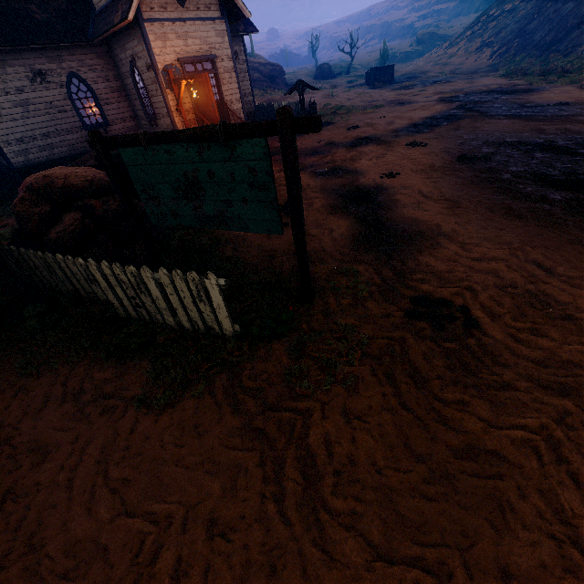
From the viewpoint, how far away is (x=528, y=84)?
18656 mm

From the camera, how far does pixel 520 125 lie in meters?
10.6

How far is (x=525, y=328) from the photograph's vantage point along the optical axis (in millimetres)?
3309

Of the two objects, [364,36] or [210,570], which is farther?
[364,36]

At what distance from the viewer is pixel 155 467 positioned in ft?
8.65

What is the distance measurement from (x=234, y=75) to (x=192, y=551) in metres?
17.4

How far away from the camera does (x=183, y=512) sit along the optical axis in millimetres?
2301

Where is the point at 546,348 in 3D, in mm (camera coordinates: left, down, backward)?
(-2653, 586, -3049)

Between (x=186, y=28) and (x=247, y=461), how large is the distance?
16.1 meters

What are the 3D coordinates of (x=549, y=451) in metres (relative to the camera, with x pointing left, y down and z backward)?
(-2.03, 1.25, -2.30)

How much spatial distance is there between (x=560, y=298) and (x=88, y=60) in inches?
749

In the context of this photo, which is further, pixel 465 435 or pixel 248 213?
pixel 248 213

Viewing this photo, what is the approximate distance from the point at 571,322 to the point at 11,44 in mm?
18789

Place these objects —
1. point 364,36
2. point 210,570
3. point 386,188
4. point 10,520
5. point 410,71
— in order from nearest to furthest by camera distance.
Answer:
point 210,570, point 10,520, point 386,188, point 410,71, point 364,36

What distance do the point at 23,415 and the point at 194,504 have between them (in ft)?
8.08

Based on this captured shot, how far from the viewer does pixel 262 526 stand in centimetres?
217

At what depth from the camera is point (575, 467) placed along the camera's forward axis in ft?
7.14

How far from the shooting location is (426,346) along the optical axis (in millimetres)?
3266

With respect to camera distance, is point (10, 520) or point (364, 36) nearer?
point (10, 520)

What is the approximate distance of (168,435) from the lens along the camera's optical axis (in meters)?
2.84

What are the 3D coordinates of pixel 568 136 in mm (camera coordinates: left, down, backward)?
(-8375, -4720, -8859)

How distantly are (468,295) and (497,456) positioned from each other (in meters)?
2.09

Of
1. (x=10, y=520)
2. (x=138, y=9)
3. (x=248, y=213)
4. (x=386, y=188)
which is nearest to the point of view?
(x=10, y=520)
